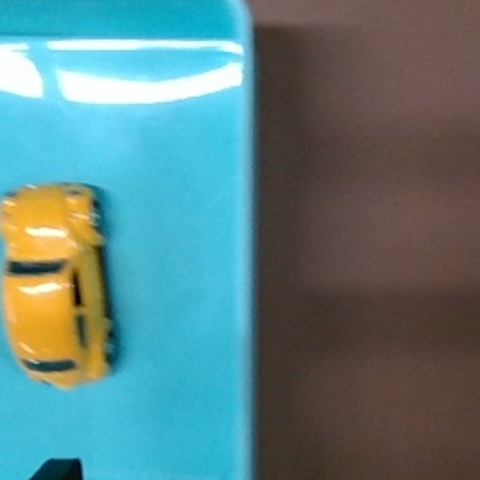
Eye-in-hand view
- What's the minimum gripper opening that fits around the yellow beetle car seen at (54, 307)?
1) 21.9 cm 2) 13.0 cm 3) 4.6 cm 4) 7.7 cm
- 3
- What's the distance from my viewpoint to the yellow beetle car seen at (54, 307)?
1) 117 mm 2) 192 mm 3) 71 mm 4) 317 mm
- 4
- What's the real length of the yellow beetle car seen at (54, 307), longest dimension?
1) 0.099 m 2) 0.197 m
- 1
